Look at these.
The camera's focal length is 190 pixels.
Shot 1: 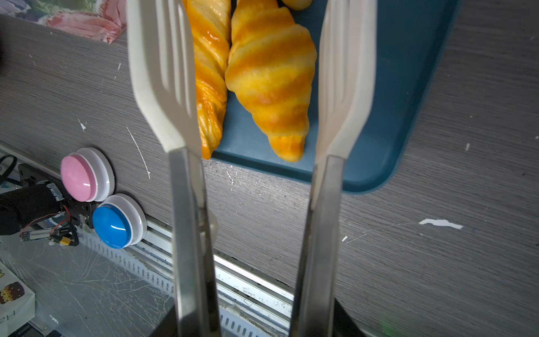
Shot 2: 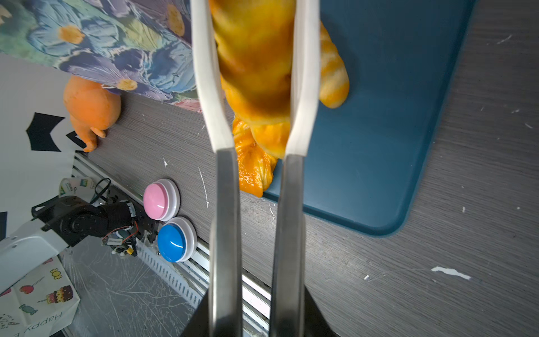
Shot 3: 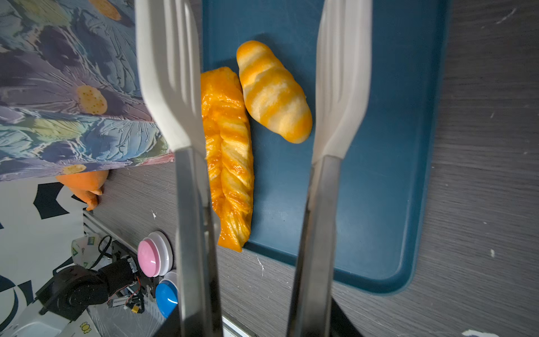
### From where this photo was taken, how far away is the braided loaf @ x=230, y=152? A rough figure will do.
9 in from the camera.

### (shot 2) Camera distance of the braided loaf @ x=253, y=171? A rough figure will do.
It's roughly 11 in from the lens.

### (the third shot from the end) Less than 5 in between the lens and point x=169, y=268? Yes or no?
no

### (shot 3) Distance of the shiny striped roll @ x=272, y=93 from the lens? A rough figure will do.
Somewhere near 8 in.

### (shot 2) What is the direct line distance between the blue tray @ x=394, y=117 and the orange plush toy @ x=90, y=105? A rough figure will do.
Close to 22 in.

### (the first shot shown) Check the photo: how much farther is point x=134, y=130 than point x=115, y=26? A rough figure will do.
Approximately 2 in.

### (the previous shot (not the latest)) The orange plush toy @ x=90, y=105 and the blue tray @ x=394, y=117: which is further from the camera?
The orange plush toy is farther.

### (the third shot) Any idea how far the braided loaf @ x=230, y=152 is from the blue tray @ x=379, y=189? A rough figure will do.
Around 7 in, point to point.

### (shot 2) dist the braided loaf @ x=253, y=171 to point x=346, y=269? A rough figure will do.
Roughly 7 in.

